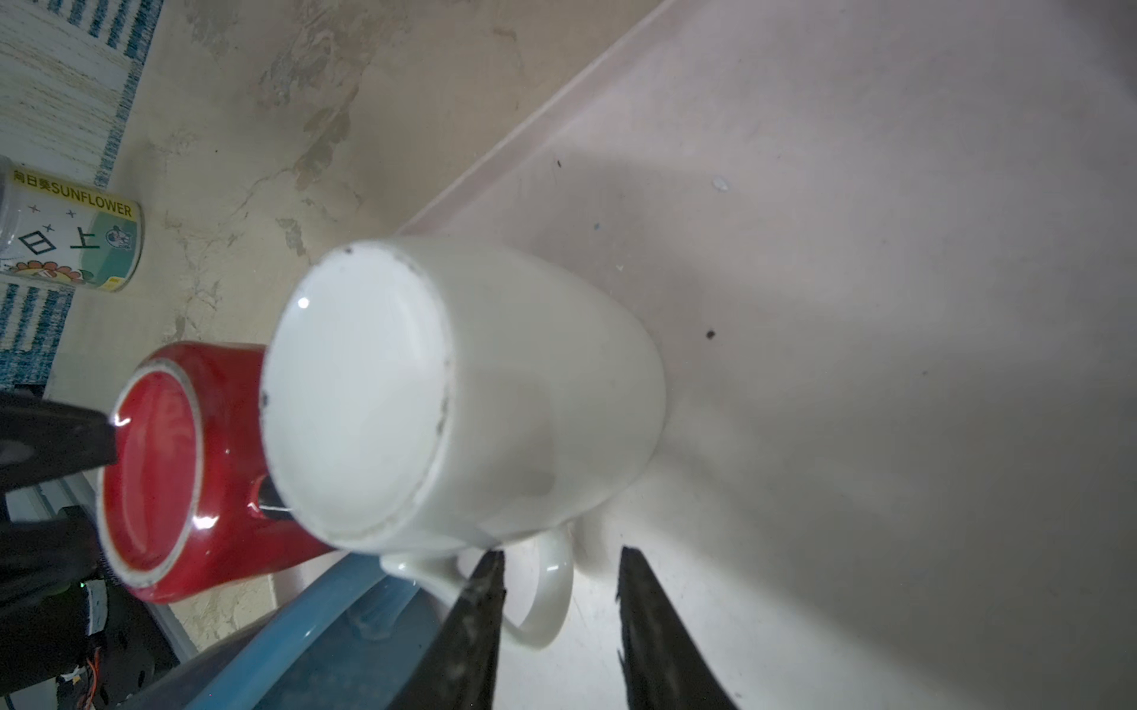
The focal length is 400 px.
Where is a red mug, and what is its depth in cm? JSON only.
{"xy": [187, 533], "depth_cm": 11.9}
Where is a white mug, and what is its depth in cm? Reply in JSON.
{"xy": [463, 380], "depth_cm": 6.5}
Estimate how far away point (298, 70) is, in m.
0.279
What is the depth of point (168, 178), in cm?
34.5
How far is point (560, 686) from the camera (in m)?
0.155
